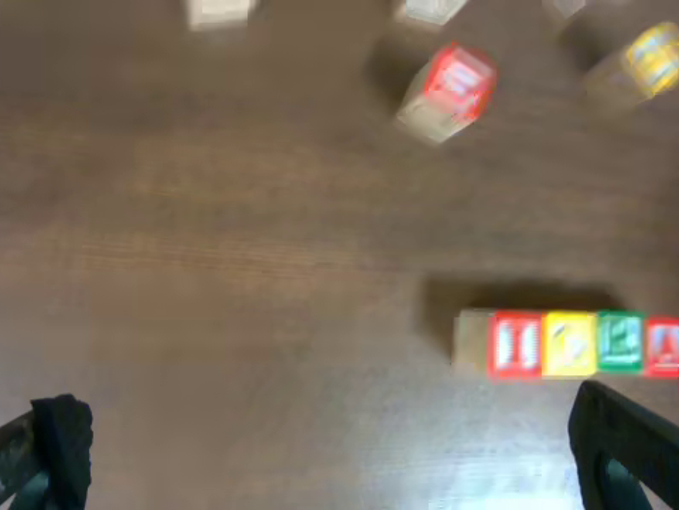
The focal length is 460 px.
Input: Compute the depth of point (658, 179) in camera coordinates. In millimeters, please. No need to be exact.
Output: Approx. 298 millimeters
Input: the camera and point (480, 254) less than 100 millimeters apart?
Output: No
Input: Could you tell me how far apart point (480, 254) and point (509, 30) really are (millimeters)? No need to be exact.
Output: Approx. 137 millimeters
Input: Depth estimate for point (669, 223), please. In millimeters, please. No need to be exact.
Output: Approx. 297 millimeters
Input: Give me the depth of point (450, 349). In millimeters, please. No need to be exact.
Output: Approx. 246 millimeters
